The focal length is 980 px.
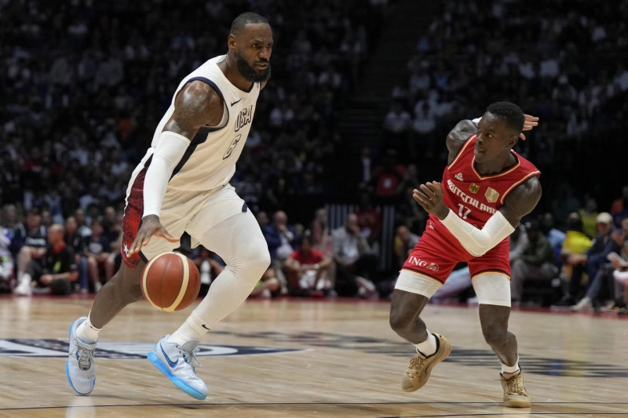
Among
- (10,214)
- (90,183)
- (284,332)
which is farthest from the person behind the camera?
(90,183)

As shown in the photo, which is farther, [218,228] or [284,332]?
[284,332]

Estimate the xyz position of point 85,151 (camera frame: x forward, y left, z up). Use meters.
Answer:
(20.06, 4.67, 1.17)

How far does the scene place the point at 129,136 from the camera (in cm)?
2052

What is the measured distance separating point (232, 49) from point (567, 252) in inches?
404

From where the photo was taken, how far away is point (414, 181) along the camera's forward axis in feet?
56.2

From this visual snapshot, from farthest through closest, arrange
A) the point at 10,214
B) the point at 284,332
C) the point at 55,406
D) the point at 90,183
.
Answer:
the point at 90,183
the point at 10,214
the point at 284,332
the point at 55,406

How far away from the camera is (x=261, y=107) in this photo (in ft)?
69.0

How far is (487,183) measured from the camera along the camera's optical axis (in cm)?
574

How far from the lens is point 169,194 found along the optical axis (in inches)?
212

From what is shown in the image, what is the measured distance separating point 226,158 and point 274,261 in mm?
10676

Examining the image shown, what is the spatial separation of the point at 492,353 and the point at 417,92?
11.6 meters

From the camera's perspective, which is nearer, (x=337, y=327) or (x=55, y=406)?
(x=55, y=406)

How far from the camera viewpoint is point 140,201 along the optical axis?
5.32m

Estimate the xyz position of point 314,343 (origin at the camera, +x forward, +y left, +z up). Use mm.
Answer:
(8734, -3, -1200)

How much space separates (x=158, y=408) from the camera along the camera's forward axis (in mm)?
4930

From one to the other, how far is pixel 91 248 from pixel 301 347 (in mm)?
8238

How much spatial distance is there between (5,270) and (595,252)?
877 centimetres

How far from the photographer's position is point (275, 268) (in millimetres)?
15953

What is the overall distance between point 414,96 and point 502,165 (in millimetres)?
13791

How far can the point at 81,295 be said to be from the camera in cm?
1534

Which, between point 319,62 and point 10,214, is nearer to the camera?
point 10,214

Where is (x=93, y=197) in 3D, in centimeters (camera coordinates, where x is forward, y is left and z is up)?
(1859, 418, 22)
